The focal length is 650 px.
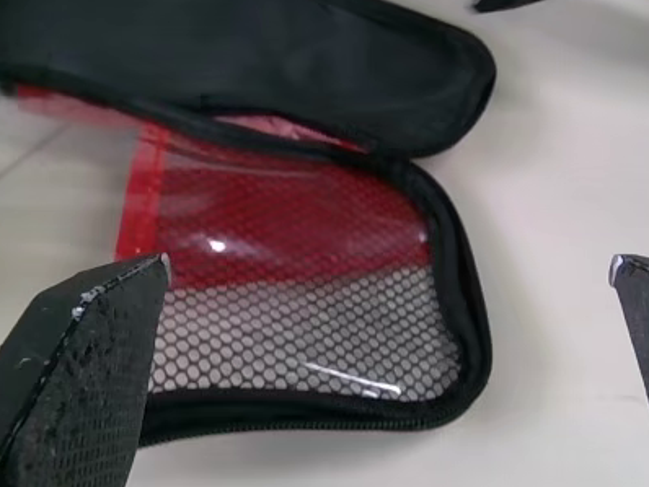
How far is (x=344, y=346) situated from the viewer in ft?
0.70

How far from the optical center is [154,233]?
0.739ft

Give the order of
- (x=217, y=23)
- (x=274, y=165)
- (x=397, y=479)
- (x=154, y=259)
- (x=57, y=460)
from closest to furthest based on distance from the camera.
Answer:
(x=57, y=460) < (x=154, y=259) < (x=397, y=479) < (x=274, y=165) < (x=217, y=23)

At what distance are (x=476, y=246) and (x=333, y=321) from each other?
65 mm

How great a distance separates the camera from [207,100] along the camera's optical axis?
0.27m

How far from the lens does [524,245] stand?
0.798 feet

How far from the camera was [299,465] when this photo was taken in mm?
193

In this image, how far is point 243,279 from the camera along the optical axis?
0.22 metres

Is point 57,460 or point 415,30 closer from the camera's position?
point 57,460

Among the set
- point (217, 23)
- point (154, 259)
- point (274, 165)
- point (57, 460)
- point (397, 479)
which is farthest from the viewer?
point (217, 23)

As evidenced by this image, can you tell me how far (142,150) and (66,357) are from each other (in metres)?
0.19

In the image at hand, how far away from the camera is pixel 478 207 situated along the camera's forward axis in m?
0.25

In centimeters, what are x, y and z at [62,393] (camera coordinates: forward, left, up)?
(6.7, 2.7, -1.6)

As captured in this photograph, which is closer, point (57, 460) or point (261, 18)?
point (57, 460)

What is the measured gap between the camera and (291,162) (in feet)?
0.82

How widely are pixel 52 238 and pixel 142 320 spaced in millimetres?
164

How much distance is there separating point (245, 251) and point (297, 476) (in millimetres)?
77

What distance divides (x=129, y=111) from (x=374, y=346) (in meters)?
0.13

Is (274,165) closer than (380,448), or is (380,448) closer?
(380,448)

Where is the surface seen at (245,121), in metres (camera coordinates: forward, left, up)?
(0.262, 0.032, 0.050)

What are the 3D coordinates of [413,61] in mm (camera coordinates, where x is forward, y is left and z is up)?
(288, -40, 83)

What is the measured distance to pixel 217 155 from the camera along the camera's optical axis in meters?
0.25

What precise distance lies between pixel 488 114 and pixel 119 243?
0.541 ft
